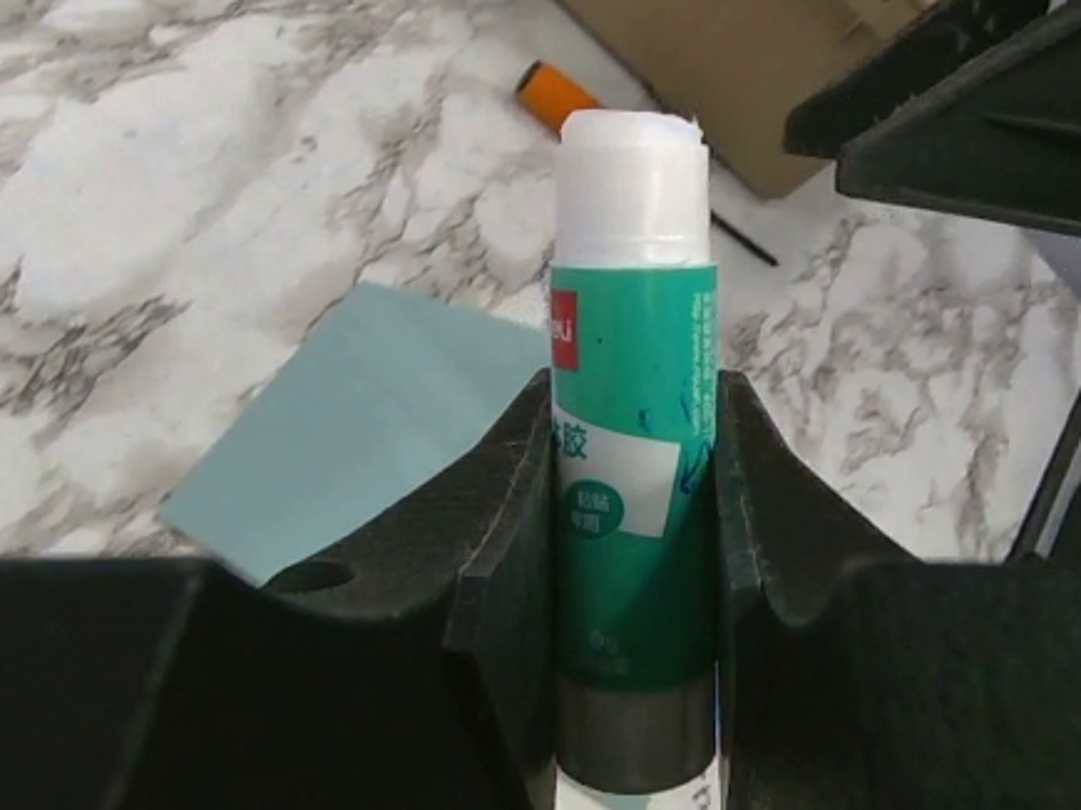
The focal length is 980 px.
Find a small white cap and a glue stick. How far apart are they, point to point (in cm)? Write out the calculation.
Small white cap: at (634, 170), depth ~ 10.7 cm
Glue stick: at (634, 282), depth ~ 10.6 cm
Gap in the image plane ~ 1.2 cm
Depth gap = 10.7 - 10.6 = 0.1 cm
Total distance = sqrt(gap in the image plane**2 + depth gap**2) = sqrt(1.2**2 + 0.1**2) = 1.2 cm
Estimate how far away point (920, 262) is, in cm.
69.0
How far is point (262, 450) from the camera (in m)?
0.376
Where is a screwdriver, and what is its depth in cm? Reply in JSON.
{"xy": [545, 90], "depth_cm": 53.0}
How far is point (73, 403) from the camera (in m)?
0.348
